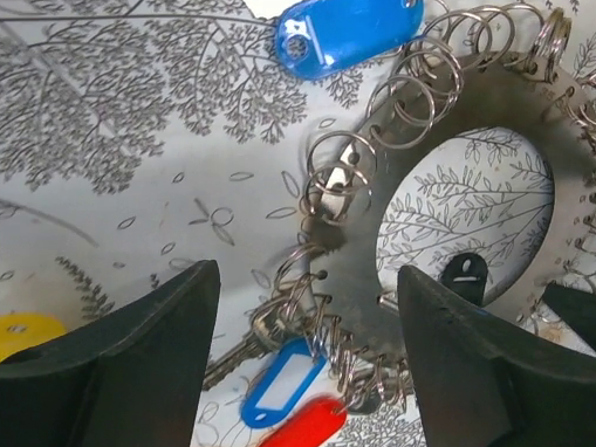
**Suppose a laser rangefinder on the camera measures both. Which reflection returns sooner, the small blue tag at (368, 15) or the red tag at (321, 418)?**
The small blue tag

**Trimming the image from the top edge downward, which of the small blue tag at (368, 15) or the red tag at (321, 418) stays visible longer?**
The red tag

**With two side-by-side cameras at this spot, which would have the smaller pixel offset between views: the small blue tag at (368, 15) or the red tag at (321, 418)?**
The red tag

